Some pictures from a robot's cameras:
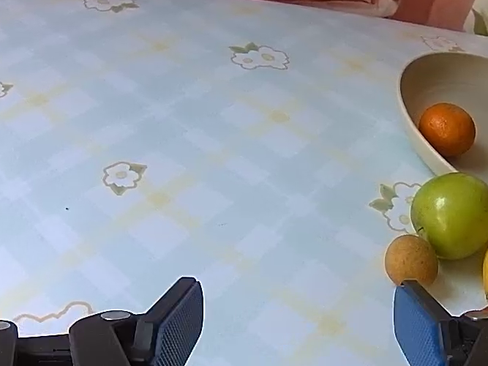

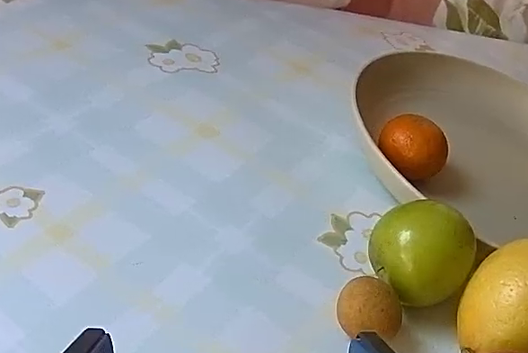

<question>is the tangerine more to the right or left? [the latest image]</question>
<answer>Right</answer>
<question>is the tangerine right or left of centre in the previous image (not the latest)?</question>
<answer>Right</answer>
